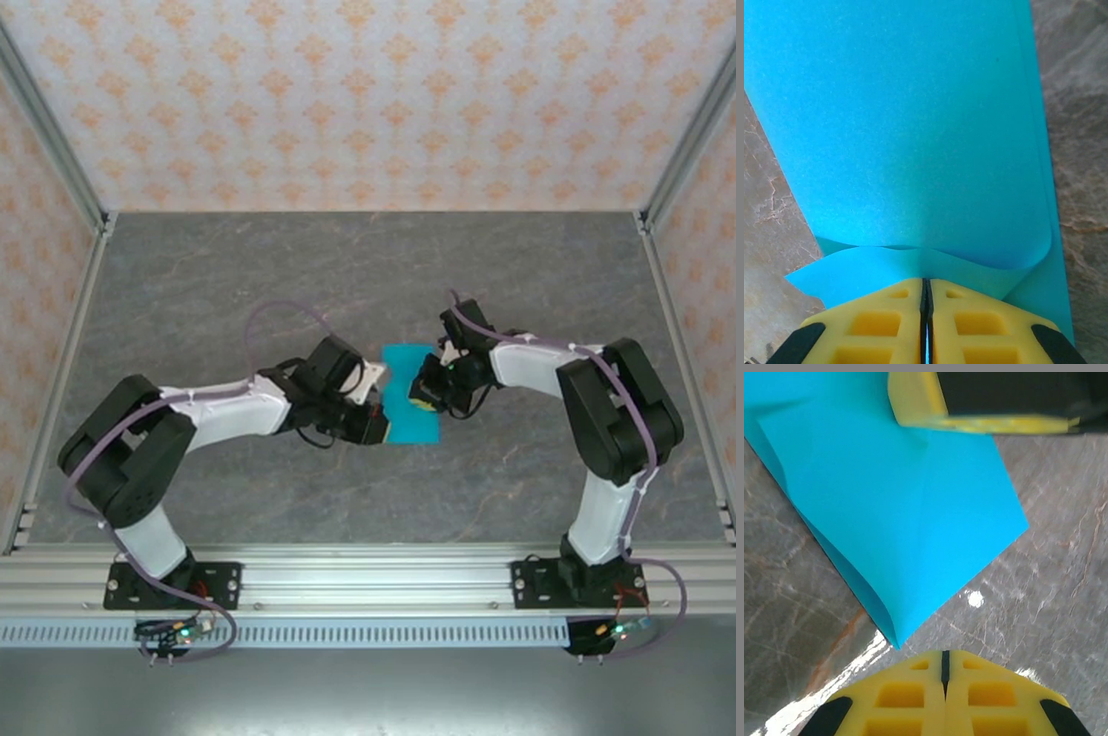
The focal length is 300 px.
1. Is it the spot at [744, 699] or the sheet at [907, 524] that's farther from the camera?
The sheet at [907, 524].
2. How far away does the spot at [1070, 428] sit from the point where this was shot (centimetres)?
9.5 cm.
3. Tell me how far into the scene the spot at [985, 562] sits, measured from the camera. I need it in centimetres.
14.3 cm.
4. which of the spot at [762, 689] and the spot at [1107, 688] does the camera see from farther away
The spot at [1107, 688].
